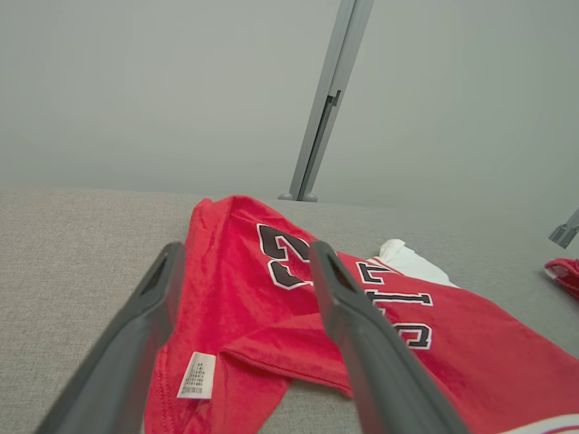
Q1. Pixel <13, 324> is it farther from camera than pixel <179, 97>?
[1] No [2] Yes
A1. 1

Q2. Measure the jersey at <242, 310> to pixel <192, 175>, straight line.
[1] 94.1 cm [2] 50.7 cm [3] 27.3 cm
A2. 2

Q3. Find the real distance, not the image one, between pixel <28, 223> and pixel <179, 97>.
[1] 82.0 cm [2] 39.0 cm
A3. 2

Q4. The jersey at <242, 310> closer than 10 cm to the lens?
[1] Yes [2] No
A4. 2

